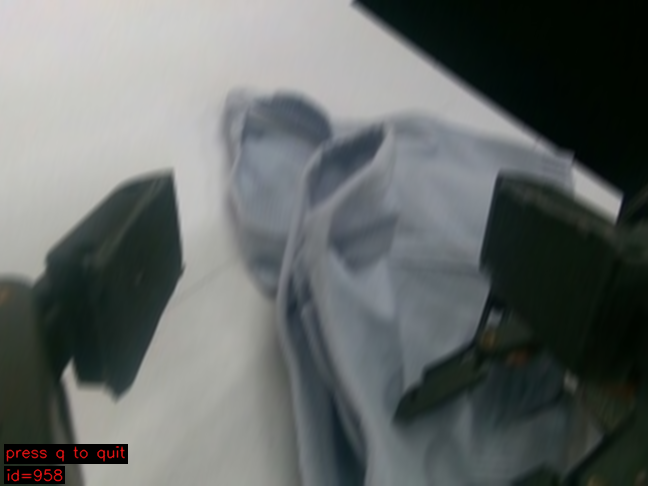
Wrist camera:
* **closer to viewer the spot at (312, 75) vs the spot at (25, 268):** the spot at (25, 268)
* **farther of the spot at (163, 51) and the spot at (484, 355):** the spot at (163, 51)
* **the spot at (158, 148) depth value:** 265mm
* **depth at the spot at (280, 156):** 302mm
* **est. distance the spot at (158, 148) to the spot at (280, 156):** 80mm
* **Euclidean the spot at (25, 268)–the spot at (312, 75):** 287mm
